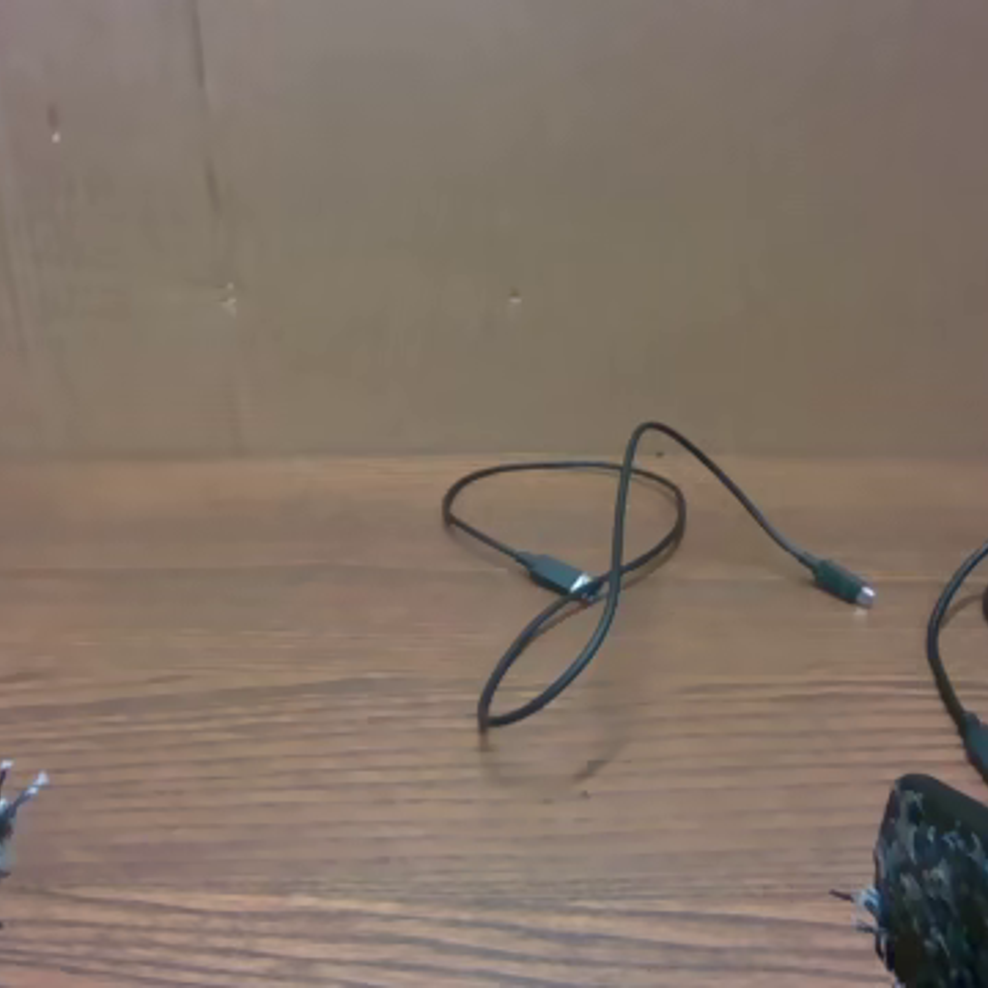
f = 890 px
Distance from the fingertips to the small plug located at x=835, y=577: 16.4 inches.
